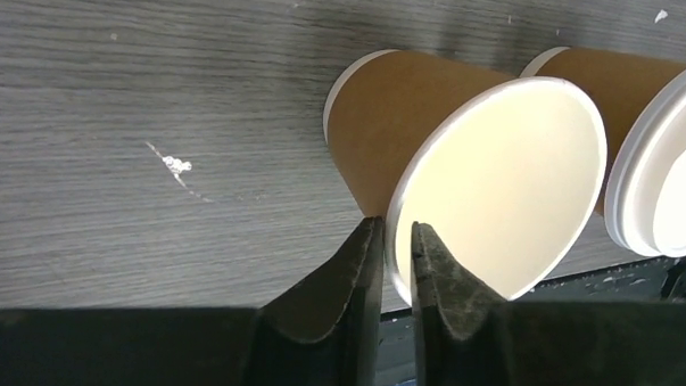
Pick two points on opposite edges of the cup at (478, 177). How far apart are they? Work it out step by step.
Actual span ≈ 9.3 cm
Edges: (343, 177), (602, 177)
Span in pixels = 602 - 343 = 259 px
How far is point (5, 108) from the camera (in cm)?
16.0
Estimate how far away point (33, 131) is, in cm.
16.6
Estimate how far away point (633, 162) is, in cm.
18.6
